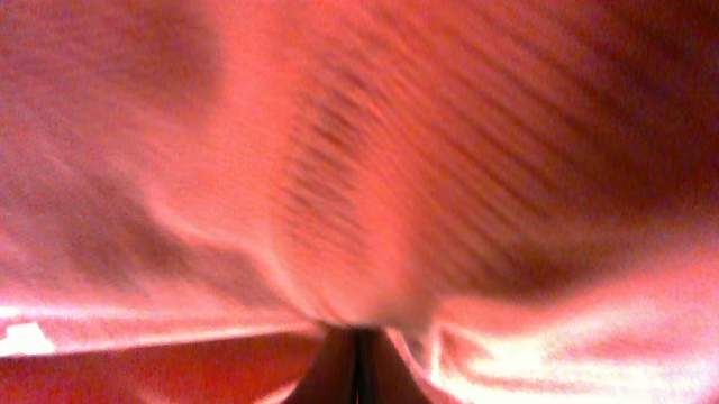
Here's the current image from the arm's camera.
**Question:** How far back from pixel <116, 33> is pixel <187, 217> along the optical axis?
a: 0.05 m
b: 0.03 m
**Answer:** b

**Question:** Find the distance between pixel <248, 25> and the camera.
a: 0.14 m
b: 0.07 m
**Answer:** b

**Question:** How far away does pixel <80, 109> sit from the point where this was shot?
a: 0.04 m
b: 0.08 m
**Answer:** b

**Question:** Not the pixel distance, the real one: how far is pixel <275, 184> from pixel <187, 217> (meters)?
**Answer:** 0.03 m

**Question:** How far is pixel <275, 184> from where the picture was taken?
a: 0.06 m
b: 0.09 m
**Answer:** b

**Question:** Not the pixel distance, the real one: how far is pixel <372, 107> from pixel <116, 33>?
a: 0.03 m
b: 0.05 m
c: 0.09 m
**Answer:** b

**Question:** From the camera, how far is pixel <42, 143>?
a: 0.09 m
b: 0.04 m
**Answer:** a

